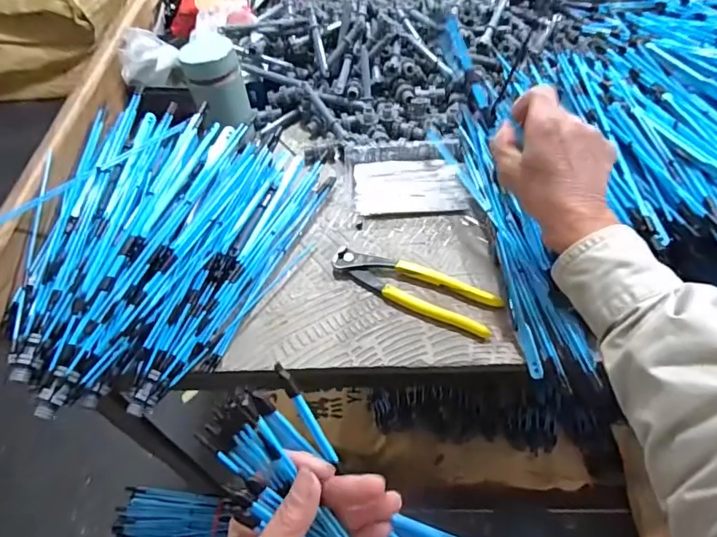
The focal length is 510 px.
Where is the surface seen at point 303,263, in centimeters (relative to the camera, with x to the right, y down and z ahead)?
(-5.7, -0.6, 52.9)

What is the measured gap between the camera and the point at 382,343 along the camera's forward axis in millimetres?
468

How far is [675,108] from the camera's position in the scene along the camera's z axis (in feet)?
1.541

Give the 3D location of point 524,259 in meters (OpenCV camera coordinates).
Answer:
(0.158, -0.009, 0.484)

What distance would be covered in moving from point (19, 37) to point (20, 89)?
20.2 cm

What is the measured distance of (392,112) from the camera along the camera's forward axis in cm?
63.6

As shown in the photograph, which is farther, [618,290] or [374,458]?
[374,458]

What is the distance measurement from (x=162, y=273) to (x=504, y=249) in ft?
1.026

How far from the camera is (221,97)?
0.603 m

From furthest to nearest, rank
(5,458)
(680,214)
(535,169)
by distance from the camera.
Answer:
(5,458) → (680,214) → (535,169)

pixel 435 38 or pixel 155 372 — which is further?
pixel 435 38

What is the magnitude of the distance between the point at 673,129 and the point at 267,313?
0.405m

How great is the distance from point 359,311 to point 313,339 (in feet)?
0.170

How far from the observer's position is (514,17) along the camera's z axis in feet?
2.274

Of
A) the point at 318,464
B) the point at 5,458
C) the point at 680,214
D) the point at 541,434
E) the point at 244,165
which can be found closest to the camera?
the point at 318,464

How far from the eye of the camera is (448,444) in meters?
0.961

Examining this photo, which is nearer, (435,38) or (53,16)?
(435,38)

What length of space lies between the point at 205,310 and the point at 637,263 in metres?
0.353

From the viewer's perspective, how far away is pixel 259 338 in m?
0.476

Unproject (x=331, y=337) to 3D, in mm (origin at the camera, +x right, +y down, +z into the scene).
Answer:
(-25, 64, 475)

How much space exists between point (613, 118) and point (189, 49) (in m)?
0.484

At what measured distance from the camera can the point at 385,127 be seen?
630 millimetres

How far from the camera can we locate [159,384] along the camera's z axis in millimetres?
426
